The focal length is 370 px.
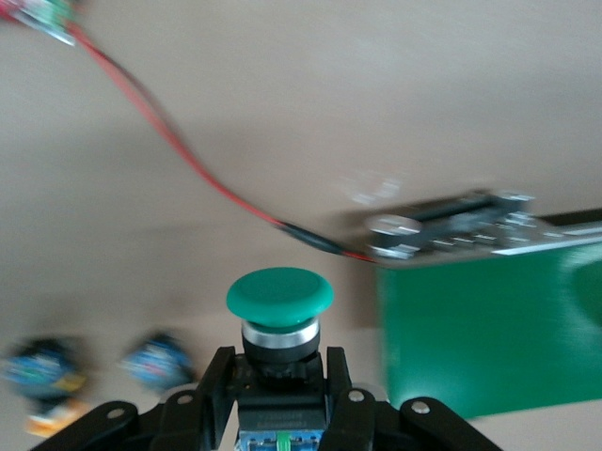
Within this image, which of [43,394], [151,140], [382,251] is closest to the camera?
[382,251]

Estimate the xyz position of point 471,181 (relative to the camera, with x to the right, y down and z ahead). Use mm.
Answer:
(136, -39, 295)

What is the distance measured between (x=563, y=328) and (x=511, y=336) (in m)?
0.04

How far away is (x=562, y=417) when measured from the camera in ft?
1.36

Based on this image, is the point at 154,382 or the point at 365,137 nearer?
the point at 365,137

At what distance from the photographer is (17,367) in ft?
0.95

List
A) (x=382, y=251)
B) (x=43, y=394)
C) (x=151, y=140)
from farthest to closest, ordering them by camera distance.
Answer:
(x=43, y=394), (x=151, y=140), (x=382, y=251)

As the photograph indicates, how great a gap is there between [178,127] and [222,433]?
8.03 inches

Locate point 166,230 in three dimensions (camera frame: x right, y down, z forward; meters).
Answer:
(-0.108, 0.001, 0.288)

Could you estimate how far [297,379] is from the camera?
13.3 cm

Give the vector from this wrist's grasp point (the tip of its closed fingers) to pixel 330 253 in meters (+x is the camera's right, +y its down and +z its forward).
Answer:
(0.033, -0.042, 0.143)

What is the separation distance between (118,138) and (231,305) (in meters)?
0.19

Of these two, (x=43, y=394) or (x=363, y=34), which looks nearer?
(x=363, y=34)

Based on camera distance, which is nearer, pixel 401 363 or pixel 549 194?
pixel 401 363

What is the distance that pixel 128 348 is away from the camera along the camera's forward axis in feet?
1.07

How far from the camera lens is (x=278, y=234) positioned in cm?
29.8

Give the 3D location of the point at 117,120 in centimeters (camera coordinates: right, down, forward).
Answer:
(-13.1, -7.7, 25.4)

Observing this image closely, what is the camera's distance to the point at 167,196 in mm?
278

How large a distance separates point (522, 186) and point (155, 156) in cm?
29.3

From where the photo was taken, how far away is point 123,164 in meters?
0.27

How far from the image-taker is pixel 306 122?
26.7cm

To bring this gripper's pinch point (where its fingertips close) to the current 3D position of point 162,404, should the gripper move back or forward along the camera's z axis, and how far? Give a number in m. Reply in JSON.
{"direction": "back", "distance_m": 0.041}

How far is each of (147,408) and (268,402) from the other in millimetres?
288

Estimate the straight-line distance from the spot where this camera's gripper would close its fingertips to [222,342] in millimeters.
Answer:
185

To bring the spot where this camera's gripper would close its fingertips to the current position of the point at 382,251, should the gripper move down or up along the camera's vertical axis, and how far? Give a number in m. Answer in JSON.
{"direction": "up", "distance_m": 0.048}

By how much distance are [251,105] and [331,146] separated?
0.214 feet

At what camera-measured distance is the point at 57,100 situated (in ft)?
0.81
